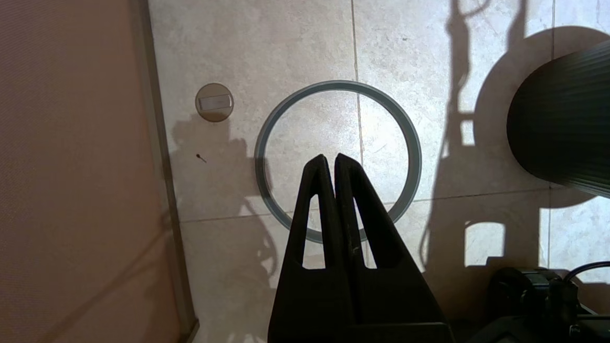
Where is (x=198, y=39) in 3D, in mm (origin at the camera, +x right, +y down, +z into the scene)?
(-162, -198, 520)

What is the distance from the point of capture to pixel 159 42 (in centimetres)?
51.8

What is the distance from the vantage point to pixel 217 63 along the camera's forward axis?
52.6cm

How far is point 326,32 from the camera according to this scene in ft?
1.731

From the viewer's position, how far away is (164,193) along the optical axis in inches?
19.91

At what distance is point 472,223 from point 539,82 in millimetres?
234

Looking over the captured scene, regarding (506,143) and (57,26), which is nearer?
(57,26)

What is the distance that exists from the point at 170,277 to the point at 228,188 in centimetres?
15.8

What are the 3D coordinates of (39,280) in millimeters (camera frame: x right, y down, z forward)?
(-208, 85, 261)

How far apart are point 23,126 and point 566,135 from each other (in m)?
0.565

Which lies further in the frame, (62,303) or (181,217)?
(181,217)

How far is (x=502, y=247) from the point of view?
581mm

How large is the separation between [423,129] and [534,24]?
22.9 centimetres

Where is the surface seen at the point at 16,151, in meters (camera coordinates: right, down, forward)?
(-0.217, -0.015, 0.254)

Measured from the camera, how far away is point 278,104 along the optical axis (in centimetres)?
53.8

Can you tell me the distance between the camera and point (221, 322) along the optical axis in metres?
0.581

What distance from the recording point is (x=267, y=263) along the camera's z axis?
1.874 feet

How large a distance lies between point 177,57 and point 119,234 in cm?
28.0

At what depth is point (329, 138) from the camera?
1.797 feet

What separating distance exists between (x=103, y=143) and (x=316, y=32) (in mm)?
335

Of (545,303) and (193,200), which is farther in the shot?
(193,200)

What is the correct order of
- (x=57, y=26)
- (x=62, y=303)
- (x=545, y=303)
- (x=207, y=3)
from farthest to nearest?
(x=207, y=3) > (x=545, y=303) > (x=57, y=26) > (x=62, y=303)

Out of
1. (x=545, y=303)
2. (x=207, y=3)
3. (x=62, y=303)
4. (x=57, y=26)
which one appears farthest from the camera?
(x=207, y=3)
